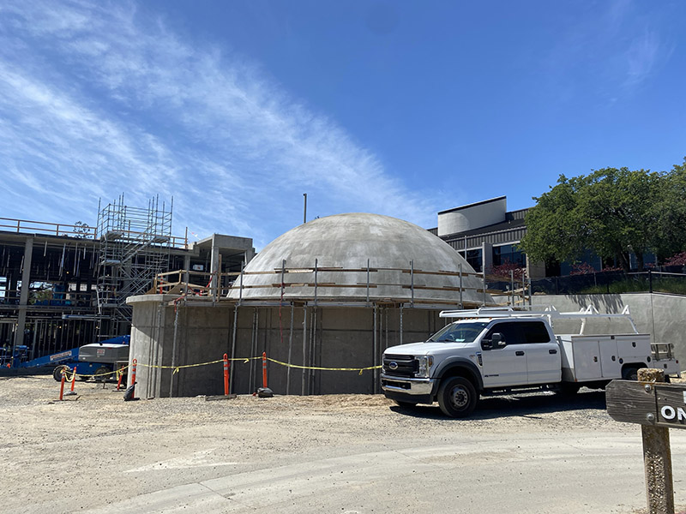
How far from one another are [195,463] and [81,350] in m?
20.6

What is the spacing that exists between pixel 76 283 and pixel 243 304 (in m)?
33.2

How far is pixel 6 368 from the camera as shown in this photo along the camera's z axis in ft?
103

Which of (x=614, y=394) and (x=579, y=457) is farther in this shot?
(x=579, y=457)

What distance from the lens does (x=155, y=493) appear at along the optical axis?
6.54 metres

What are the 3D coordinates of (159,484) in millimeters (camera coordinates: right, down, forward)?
(-2460, 3059, 6898)

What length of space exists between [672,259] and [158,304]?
29274 millimetres

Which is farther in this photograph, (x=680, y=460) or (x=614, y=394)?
(x=680, y=460)

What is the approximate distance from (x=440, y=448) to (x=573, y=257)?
25.4 meters

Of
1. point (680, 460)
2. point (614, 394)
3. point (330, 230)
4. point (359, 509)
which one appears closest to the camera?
point (614, 394)

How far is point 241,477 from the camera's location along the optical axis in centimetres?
720

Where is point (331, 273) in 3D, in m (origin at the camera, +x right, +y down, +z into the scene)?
(-0.41, 0.60, 18.34)

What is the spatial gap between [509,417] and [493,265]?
32.2 m

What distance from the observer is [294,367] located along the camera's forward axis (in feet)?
54.5

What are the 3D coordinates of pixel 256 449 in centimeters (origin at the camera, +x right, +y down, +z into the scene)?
(-150, 335, 894)

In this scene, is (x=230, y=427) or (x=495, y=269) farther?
(x=495, y=269)

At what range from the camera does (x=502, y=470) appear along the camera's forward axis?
7.59 metres

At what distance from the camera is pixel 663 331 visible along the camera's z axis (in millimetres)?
25281

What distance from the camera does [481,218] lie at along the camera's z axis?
5294cm

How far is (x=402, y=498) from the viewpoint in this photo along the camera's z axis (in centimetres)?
630

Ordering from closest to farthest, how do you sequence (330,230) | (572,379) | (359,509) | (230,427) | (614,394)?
(614,394)
(359,509)
(230,427)
(572,379)
(330,230)

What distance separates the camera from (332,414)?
12844mm

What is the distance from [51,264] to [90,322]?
806 cm
